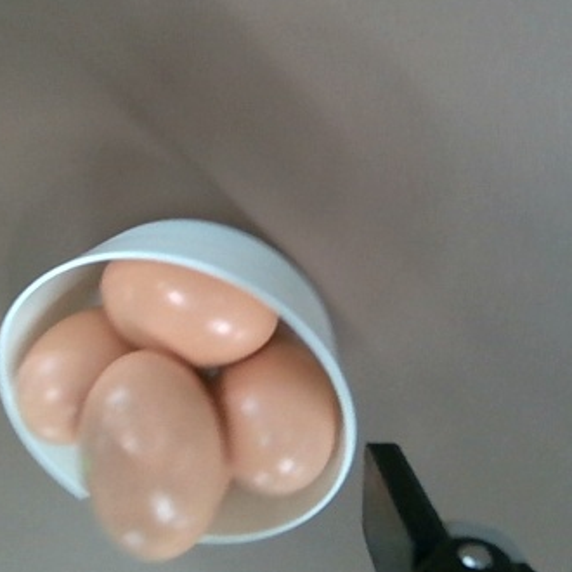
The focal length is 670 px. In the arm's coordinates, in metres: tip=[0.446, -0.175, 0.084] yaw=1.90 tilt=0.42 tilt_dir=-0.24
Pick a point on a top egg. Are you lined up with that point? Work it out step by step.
Top egg: at (153, 453)
Spot straight below the gripper: (215, 341)
Offset right in the picture: about -0.013 m
Offset up in the picture: about -0.022 m
Picture right, in the arm's axes = (cos(yaw), sin(yaw)) = (cos(1.90), sin(1.90)) = (-0.323, 0.946)
Picture up, in the arm's axes = (-sin(yaw), cos(yaw)) = (-0.946, -0.323)
Move = offset right * picture right + offset up * picture up = -0.013 * (-0.323, 0.946) + (-0.022) * (-0.946, -0.323) = (0.025, -0.005) m
Goal = tip + move = (0.446, -0.175) + (0.025, -0.005) = (0.471, -0.180) m
Distance to move = sqrt(0.025^2 + (-0.005)^2) = 0.025 m
Lined up (within 0.02 m)? 0.025 >= 0.02, so no
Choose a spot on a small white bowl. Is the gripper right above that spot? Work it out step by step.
Small white bowl: at (304, 312)
Spot straight below the gripper: (215, 341)
Offset right in the picture: about 0.025 m
Offset up in the picture: about 0.006 m
Picture right, in the arm's axes = (cos(yaw), sin(yaw)) = (cos(1.90), sin(1.90)) = (-0.323, 0.946)
Picture up, in the arm's axes = (-sin(yaw), cos(yaw)) = (-0.946, -0.323)
Move = offset right * picture right + offset up * picture up = 0.025 * (-0.323, 0.946) + 0.006 * (-0.946, -0.323) = (-0.014, 0.022) m
Goal = tip + move = (0.446, -0.175) + (-0.014, 0.022) = (0.432, -0.153) m
Distance to move = sqrt((-0.014)^2 + 0.022^2) = 0.026 m
Lined up (within 0.02 m)? 0.026 >= 0.02, so no
